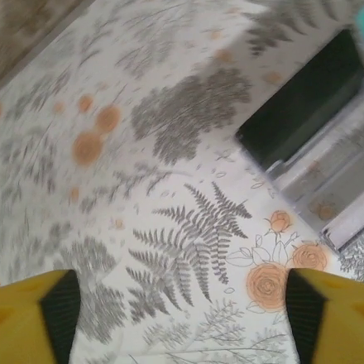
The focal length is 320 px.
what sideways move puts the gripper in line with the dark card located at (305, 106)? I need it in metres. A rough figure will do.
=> 0.08 m to the right or so.
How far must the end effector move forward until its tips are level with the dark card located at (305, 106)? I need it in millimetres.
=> The dark card located at (305, 106) is 124 mm ahead.
